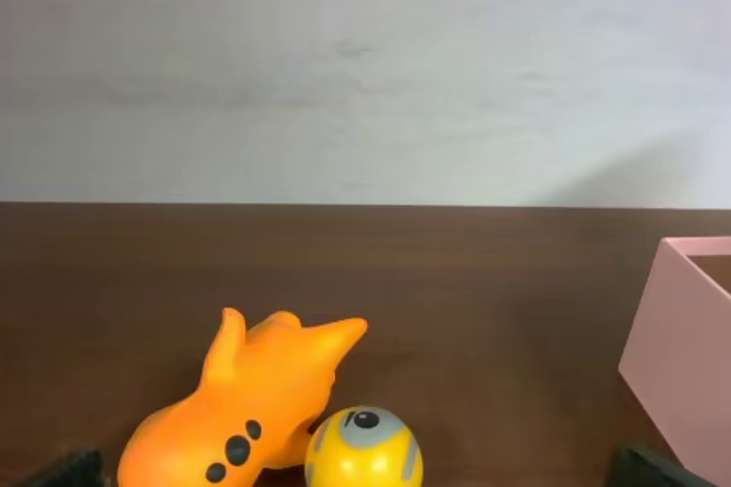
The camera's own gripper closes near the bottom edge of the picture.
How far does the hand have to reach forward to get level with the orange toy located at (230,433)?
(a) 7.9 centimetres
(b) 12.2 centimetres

(b)

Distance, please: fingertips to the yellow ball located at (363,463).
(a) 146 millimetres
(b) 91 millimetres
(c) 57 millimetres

(a)

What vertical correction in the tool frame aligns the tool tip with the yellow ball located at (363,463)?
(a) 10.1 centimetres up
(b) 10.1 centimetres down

(b)

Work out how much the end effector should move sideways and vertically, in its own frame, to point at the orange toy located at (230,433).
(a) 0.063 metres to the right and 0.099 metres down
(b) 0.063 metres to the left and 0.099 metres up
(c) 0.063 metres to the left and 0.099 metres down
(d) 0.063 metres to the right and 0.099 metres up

(c)

